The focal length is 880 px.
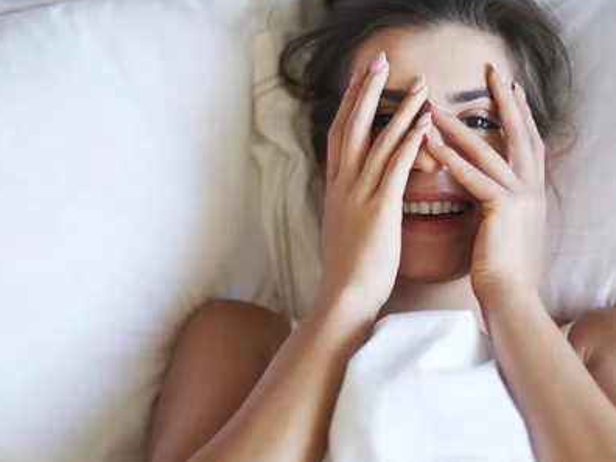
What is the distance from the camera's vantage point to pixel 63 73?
981 mm

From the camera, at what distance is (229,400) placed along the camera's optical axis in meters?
0.94

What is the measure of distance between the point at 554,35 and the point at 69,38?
0.57 metres

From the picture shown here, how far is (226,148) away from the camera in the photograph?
1037mm

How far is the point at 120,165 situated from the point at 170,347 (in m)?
0.22

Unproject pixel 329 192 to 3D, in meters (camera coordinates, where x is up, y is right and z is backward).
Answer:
(0.04, 0.02, -0.98)

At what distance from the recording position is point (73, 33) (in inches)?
39.8

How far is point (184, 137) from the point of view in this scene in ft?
3.32

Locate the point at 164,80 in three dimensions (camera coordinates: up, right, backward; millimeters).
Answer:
(173, -165, -1016)

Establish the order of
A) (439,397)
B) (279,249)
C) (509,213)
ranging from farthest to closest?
(279,249) > (509,213) > (439,397)

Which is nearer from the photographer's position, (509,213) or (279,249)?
(509,213)

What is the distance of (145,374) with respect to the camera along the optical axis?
99 cm

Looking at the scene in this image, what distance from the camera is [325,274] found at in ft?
3.09

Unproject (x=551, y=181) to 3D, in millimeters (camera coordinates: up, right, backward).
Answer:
(59, 287, -1020)

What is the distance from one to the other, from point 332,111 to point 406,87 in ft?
0.56

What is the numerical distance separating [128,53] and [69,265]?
254 millimetres

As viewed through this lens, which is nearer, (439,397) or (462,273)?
(439,397)

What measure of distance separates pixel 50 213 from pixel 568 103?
61cm

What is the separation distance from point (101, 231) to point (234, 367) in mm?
207

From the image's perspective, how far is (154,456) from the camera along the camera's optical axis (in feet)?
2.98

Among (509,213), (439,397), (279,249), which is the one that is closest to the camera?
(439,397)

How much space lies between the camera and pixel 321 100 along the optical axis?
111 cm

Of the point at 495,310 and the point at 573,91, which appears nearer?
the point at 495,310
